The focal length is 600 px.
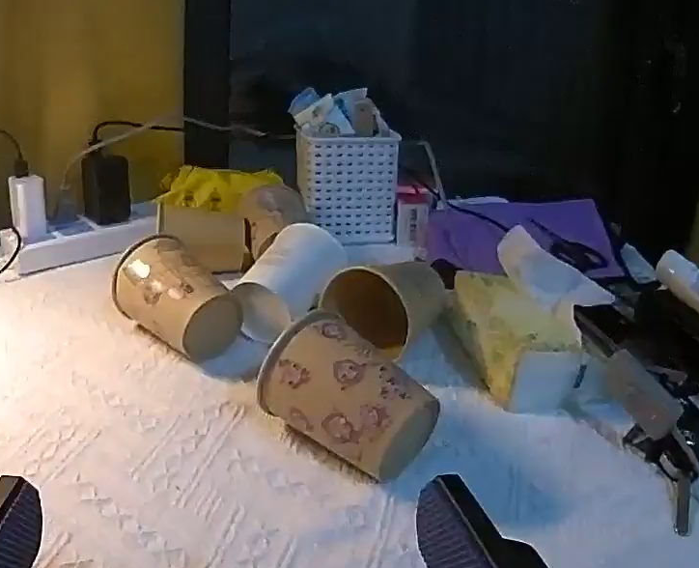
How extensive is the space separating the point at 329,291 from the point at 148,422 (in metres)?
0.16

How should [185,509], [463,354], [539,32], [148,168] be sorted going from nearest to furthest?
[185,509]
[463,354]
[148,168]
[539,32]

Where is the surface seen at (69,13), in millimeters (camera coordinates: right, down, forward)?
(-262, -274, 498)

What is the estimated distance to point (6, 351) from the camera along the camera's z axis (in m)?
0.39

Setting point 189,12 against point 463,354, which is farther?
point 189,12

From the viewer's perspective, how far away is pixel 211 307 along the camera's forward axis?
0.39m

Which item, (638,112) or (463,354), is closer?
(463,354)

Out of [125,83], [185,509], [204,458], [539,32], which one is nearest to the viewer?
[185,509]

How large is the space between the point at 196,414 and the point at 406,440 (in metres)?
0.14

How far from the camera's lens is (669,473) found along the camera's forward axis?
325 mm

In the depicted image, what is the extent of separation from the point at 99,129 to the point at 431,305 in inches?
15.10

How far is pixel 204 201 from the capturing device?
0.59 metres

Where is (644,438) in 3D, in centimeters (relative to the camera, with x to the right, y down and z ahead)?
(20.4, 9.7, 35.9)

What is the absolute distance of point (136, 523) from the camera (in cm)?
26.8

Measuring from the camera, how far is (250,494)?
0.30m

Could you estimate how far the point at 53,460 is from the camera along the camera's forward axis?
29.7 centimetres

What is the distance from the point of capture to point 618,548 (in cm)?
27.7

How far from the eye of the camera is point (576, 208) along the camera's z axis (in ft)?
2.12

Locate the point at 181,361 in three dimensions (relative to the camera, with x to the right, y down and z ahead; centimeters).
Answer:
(-11.8, 5.5, 40.9)

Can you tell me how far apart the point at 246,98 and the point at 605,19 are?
78.7 centimetres

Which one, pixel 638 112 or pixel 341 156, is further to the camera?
pixel 638 112

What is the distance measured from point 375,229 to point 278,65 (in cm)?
25.6

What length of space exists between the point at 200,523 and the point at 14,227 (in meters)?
0.41
